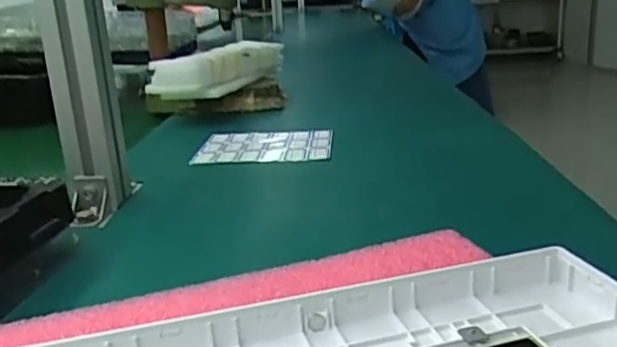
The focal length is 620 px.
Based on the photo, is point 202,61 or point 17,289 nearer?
point 17,289

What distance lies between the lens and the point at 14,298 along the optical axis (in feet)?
1.207

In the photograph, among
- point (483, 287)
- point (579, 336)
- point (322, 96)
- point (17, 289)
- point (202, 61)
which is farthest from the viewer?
point (322, 96)

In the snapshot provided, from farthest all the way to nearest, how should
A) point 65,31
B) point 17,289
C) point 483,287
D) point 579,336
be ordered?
point 65,31, point 17,289, point 483,287, point 579,336

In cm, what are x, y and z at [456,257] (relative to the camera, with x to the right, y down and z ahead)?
(8.6, 4.9, 36.0)

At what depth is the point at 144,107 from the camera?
948mm

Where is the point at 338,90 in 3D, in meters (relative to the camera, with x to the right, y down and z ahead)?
(0.059, -0.161, 1.204)

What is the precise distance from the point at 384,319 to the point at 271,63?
781 millimetres

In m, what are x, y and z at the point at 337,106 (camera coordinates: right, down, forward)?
(0.056, -0.131, 1.210)

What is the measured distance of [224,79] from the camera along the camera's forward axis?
2.856 feet

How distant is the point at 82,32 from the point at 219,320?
31.4cm

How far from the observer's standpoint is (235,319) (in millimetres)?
260

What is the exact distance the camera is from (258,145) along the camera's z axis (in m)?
0.717

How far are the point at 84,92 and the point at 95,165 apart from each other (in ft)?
0.201

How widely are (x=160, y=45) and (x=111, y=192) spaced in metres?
0.456

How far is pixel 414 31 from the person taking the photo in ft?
6.993

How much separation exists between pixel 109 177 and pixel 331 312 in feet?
1.025

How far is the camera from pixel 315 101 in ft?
3.844

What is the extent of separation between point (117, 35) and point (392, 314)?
88.7 cm

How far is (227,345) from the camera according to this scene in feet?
0.857

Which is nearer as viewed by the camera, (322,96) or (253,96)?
(253,96)

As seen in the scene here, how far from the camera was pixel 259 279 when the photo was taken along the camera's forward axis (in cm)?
34.1

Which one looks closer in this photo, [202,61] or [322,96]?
[202,61]
